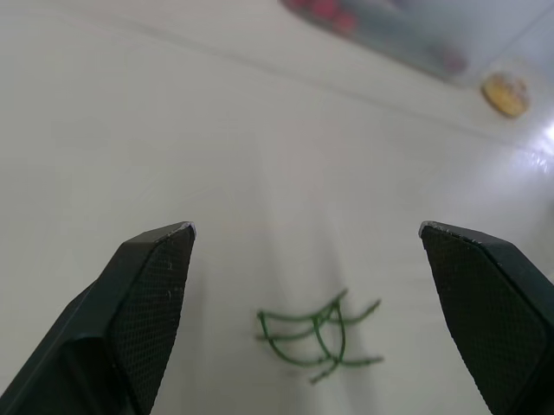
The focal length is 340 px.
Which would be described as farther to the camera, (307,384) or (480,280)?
(307,384)

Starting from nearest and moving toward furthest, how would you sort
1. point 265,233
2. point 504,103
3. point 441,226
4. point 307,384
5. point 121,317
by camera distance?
point 121,317 → point 441,226 → point 307,384 → point 265,233 → point 504,103

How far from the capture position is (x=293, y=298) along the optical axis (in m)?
0.173

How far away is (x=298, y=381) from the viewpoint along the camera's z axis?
151 millimetres

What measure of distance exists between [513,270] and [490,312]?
1.0cm

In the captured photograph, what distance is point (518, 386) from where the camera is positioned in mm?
62

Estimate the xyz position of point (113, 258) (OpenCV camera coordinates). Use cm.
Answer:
(-3.4, 1.0, 7.1)

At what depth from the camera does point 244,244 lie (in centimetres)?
17.8

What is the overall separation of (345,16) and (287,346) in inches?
13.99

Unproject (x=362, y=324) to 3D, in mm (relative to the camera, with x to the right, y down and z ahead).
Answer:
(46, 62, 183)

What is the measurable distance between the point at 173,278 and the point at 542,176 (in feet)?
1.758

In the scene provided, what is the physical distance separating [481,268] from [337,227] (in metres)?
0.143

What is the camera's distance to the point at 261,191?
204 mm

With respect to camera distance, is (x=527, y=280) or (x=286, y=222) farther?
(x=286, y=222)

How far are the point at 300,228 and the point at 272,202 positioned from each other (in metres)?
0.023

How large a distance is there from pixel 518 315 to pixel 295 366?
11.2 cm

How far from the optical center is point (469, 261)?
76 millimetres

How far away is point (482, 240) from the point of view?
7.6 cm

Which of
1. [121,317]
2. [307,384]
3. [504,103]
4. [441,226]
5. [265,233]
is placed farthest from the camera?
[504,103]

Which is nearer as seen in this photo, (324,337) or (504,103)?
(324,337)

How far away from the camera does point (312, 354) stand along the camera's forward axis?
0.162m

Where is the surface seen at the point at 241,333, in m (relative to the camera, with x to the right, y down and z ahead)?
(-0.016, 0.055, 0.150)

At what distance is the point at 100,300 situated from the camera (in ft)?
0.198
